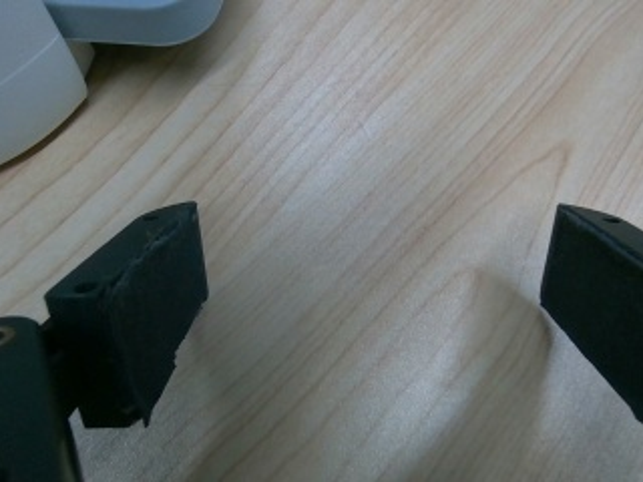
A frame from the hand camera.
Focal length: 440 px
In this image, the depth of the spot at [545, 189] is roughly 12 cm.
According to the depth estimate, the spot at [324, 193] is 11 cm from the camera.
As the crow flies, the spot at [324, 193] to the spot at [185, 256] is 4 cm.
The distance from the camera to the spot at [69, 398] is 7 cm.
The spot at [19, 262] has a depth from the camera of 11 cm.
